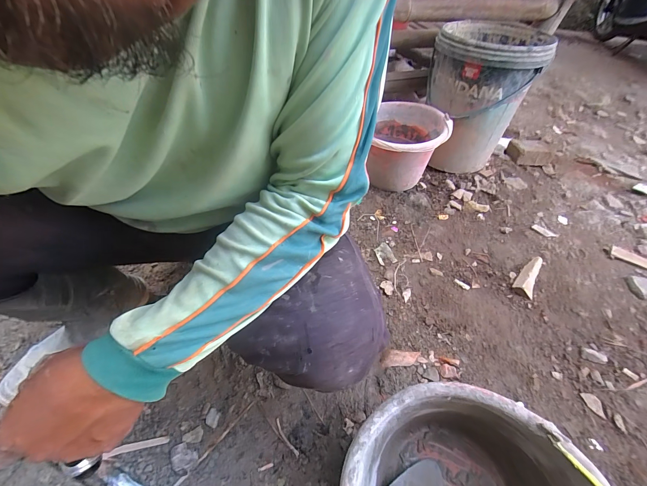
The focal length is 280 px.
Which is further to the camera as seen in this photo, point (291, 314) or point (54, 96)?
point (291, 314)

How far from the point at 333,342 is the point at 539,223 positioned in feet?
2.968

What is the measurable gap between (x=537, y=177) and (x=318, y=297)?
1.144 meters

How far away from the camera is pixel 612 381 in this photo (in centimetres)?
57.0

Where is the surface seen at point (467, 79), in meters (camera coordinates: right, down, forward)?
(0.401, -0.456, 0.779)

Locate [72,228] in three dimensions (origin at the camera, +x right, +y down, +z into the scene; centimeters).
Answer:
(-29.3, -1.6, 32.5)

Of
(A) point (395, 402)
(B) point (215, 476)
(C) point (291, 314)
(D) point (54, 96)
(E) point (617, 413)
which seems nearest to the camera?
(D) point (54, 96)

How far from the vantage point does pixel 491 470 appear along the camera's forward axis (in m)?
0.440

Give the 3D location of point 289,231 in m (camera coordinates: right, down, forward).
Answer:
(-0.032, -0.011, 0.256)

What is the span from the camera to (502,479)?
43.0 cm

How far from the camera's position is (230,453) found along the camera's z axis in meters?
0.480

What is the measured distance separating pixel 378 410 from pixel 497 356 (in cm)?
39.4

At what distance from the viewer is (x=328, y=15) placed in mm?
171

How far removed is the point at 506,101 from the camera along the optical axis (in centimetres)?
80.7

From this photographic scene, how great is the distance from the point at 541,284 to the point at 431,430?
49.3 centimetres

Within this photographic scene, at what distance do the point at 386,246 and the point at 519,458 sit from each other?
1.622 feet

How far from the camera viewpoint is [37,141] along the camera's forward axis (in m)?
0.159

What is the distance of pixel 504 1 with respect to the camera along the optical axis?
912 millimetres

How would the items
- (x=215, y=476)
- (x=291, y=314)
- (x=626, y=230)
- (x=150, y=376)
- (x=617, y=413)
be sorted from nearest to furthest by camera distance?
1. (x=150, y=376)
2. (x=291, y=314)
3. (x=215, y=476)
4. (x=617, y=413)
5. (x=626, y=230)

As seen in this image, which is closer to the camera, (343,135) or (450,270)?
(343,135)

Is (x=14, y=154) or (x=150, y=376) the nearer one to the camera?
(x=14, y=154)

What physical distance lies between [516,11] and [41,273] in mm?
1384

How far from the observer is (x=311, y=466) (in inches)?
18.40
